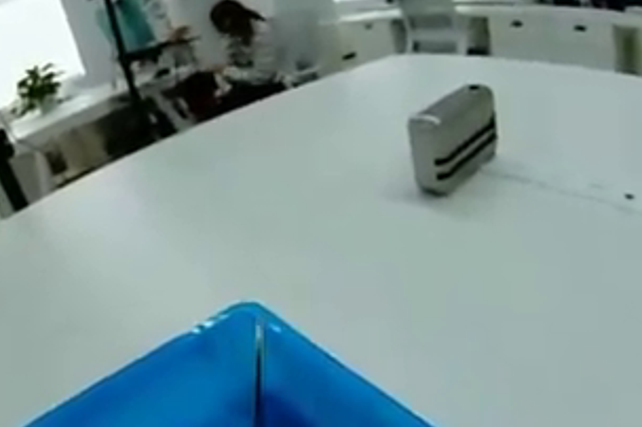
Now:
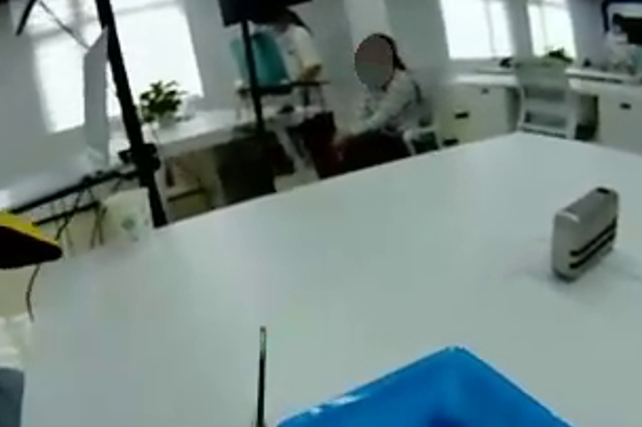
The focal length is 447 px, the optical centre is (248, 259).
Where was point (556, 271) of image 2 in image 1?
[422, 185]
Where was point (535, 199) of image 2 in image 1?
[404, 116]
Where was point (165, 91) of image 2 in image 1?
[43, 75]
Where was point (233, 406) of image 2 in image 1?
[36, 403]
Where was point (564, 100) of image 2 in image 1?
[452, 25]
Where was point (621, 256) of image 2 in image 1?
[506, 161]
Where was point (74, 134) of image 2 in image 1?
out of view
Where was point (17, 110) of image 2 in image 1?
out of view
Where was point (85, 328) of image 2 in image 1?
out of view
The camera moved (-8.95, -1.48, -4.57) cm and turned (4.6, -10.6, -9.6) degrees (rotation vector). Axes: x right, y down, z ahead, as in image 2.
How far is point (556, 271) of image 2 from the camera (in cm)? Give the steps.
Match in image 1: (422, 185)
Lens distortion: too large to triangulate
Depth by eye ≈ 36.1 cm
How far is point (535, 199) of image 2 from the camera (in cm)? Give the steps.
Match in image 1: (404, 116)
Lens distortion: too large to triangulate
Depth by eye ≈ 54.7 cm
